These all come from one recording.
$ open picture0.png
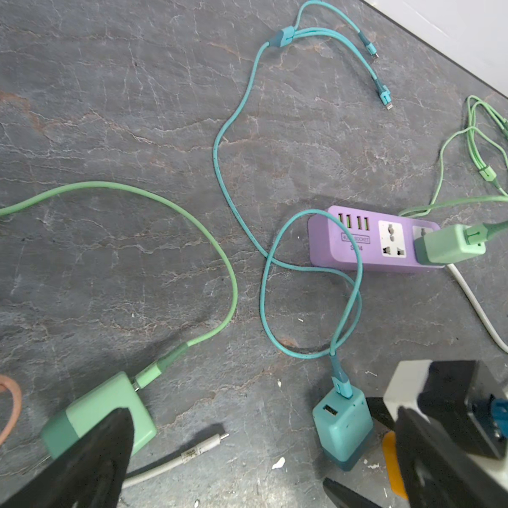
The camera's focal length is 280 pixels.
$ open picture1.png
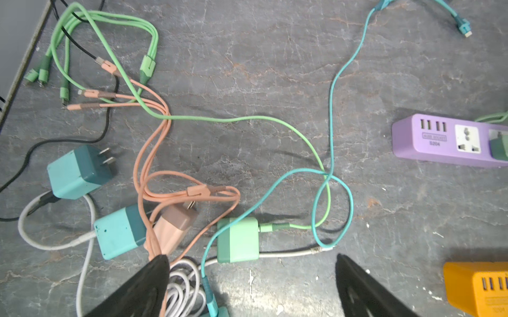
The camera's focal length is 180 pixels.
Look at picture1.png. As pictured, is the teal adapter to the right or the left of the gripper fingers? left
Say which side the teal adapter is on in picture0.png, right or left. right
